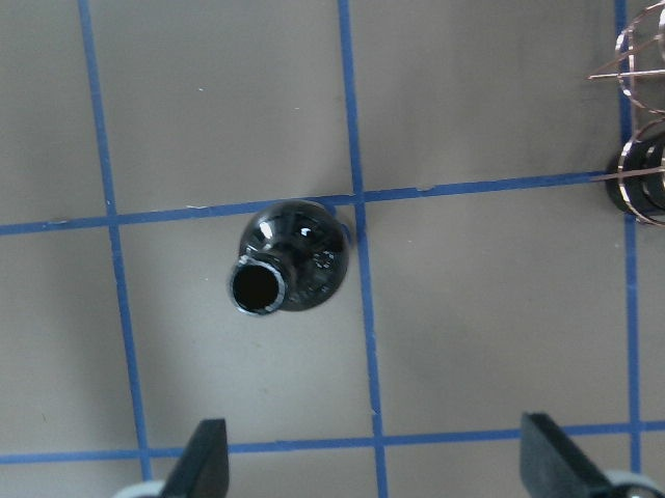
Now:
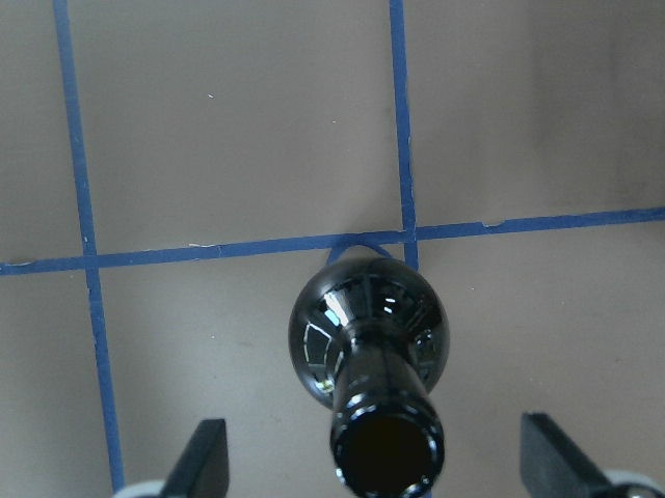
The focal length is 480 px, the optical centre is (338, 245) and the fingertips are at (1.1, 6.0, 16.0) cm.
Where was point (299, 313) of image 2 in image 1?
[243, 240]
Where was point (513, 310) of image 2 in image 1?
[443, 259]
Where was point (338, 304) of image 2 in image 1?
[268, 228]
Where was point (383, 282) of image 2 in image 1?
[305, 218]
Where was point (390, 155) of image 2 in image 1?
[341, 134]
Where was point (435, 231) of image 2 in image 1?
[379, 195]
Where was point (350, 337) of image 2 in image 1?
[268, 245]
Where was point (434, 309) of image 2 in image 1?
[339, 240]
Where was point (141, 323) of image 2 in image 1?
[152, 268]
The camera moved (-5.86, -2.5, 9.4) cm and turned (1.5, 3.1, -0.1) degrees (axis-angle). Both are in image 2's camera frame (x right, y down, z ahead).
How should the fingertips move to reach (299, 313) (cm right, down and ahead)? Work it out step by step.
Same point in image 1: (243, 240)
Lens distortion: small
With the camera's turn undone = (243, 240) rotated by (-1.5, -3.1, 0.1) degrees = (216, 252)
Disparity in x = 216 − 299 = -83 px
Pixels from centre = 216 − 338 = -122 px
Depth = (focal length × move right − pixels from centre × move ahead) ÷ disparity = (480 × (-5.86) − (-122) × 9.4) ÷ (-83) = (-2812.8 − (-1146.8)) ÷ (-83) = -1666 ÷ (-83) = 20.1 cm
Right of the camera = (x − centre x) × depth ÷ focal length = (299 − 338) × 20.1 ÷ 480 = -1.6 cm
Down from the camera = (y − centre y) × depth ÷ focal length = (313 − 245) × 20.1 ÷ 480 = 2.8 cm
Offset = (right, down, depth) − fingertips = (-1.6, 2.8, 20.1) − (1.1, 6.0, 16.0) = (-2.7, -3.2, 4.1) cm
Between the fingers? no
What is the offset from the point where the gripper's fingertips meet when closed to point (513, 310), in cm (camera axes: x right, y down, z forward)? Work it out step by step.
Same point in image 1: (443, 259)
Lens distortion: small
With the camera's turn undone = (443, 259) rotated by (-1.5, -3.1, 0.1) degrees = (416, 272)
Disparity in x = 416 − 513 = -97 px
Pixels from centre = 416 − 338 = 78 px
Depth = (focal length × move right − pixels from centre × move ahead) ÷ disparity = (480 × (-5.86) − 78 × 9.4) ÷ (-97) = (-2812.8 − 733.2) ÷ (-97) = -3546 ÷ (-97) = 36.6 cm
Right of the camera = (x − centre x) × depth ÷ focal length = (513 − 338) × 36.6 ÷ 480 = 13.3 cm
Down from the camera = (y − centre y) × depth ÷ focal length = (310 − 245) × 36.6 ÷ 480 = 5.0 cm
Offset = (right, down, depth) − fingertips = (13.3, 5.0, 36.6) − (1.1, 6.0, 16.0) = (12.2, -1.0, 20.6) cm
Between the fingers? no
